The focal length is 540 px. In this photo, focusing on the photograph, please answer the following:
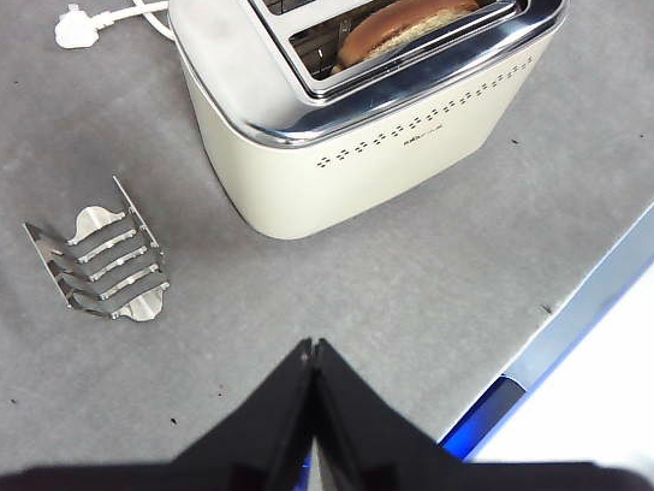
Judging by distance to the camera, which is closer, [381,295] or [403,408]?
[403,408]

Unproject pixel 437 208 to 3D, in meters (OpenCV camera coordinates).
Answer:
(0.100, -0.033, 0.500)

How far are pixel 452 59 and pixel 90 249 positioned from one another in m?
0.330

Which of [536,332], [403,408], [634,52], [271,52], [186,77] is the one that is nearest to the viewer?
[271,52]

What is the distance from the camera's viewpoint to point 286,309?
458mm

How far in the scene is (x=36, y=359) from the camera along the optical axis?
43.3cm

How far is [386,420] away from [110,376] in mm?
395

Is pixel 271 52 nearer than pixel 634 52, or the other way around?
pixel 271 52

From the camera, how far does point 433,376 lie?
44.7 centimetres

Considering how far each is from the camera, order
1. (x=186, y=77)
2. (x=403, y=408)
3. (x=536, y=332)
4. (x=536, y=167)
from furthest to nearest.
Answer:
(x=536, y=167), (x=536, y=332), (x=403, y=408), (x=186, y=77)

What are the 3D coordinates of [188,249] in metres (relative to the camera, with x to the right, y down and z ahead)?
(-0.121, 0.004, 0.472)

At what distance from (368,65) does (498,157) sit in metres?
0.242

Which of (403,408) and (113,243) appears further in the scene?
(113,243)

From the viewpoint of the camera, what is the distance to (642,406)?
0.457 metres

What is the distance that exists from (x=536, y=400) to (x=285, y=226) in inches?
9.77

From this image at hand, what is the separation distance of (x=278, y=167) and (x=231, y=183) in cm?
9.9

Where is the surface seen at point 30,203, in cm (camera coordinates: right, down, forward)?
(-26.2, -3.7, 48.0)

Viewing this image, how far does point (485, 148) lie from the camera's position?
1.722 feet

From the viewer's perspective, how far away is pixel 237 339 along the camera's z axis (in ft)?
1.469

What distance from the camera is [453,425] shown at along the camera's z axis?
43.6 cm

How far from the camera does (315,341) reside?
45.0cm

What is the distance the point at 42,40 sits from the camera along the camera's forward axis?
0.541 m

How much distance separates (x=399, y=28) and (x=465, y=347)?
25.6cm
